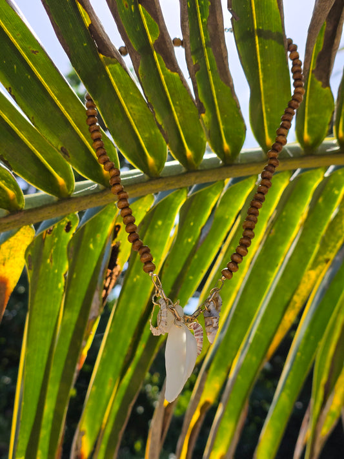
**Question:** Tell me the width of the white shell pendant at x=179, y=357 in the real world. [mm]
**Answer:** Best guess: 18mm.

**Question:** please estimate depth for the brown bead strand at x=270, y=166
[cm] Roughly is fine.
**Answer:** About 43cm.

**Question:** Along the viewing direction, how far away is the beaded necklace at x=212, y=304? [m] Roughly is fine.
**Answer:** It's about 0.42m away.

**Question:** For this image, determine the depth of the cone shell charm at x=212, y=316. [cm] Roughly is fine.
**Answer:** Approximately 41cm.

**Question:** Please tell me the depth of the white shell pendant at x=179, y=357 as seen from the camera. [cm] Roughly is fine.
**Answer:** Depth: 39cm.

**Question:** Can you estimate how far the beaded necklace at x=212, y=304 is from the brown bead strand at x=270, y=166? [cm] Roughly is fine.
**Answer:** 10cm

